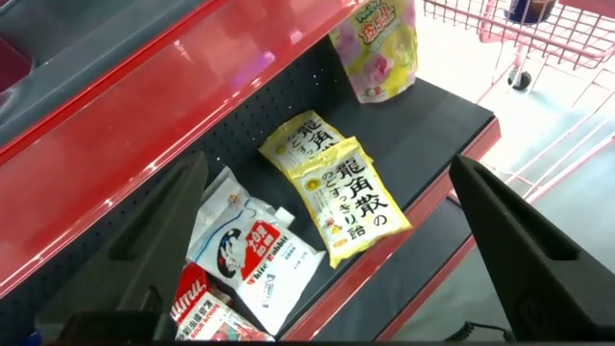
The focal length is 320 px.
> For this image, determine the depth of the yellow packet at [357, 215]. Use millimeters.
486 millimeters
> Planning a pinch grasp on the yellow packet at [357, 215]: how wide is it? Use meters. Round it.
0.12 meters
